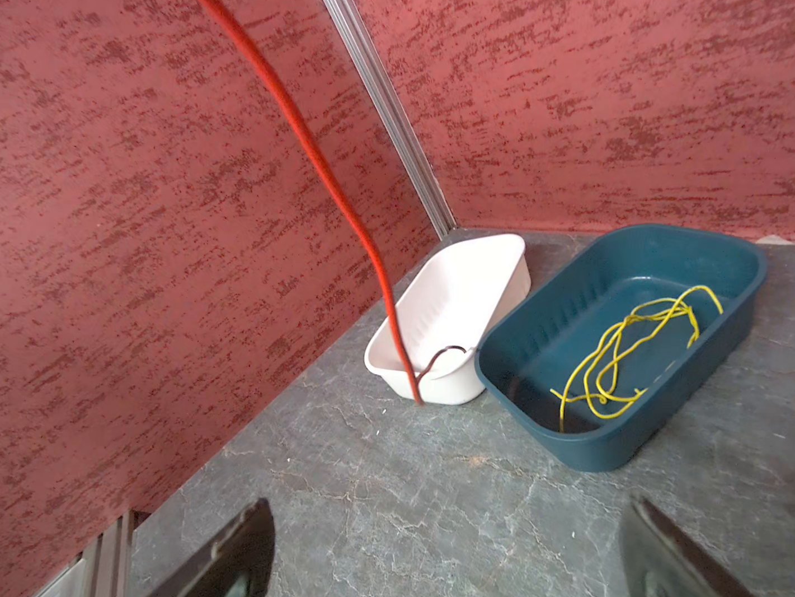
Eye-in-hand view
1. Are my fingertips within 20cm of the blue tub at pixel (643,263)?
no
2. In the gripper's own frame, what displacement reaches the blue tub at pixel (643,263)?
23.3cm to the right, then 6.4cm down, then 33.7cm forward
